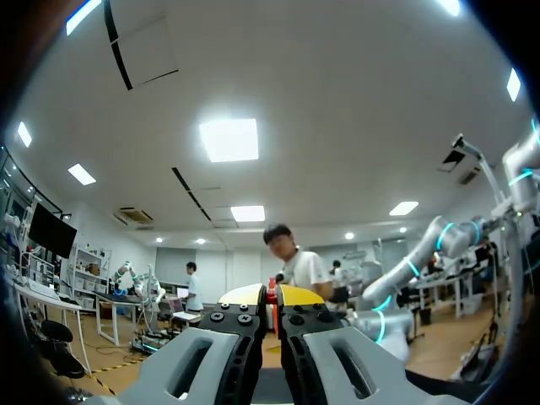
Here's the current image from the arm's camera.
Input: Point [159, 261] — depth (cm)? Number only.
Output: 494.9
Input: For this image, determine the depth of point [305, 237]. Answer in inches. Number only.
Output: 176.6
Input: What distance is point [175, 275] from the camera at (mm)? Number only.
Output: 4738
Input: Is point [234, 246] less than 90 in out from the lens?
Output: no
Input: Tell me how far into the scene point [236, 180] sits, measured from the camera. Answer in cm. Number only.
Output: 249.2
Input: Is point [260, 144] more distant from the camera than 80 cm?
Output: yes
